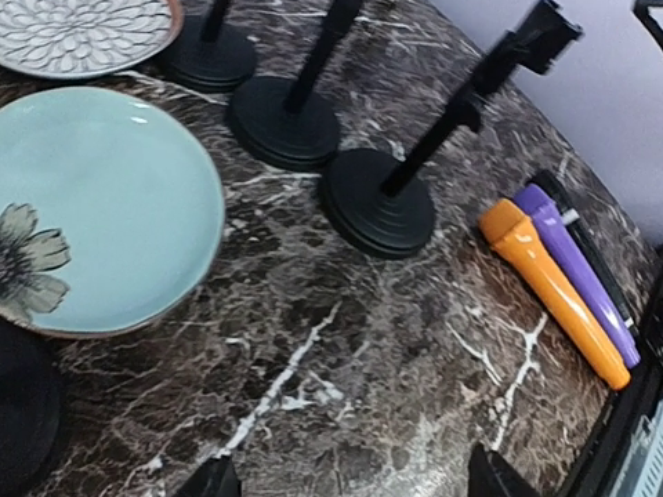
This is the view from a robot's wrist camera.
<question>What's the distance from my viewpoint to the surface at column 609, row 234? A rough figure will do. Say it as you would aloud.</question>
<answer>sixty centimetres</answer>
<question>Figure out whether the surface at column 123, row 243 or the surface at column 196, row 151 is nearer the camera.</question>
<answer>the surface at column 123, row 243</answer>
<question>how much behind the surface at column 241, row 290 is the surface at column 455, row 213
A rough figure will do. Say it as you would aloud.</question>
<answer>fourteen centimetres</answer>
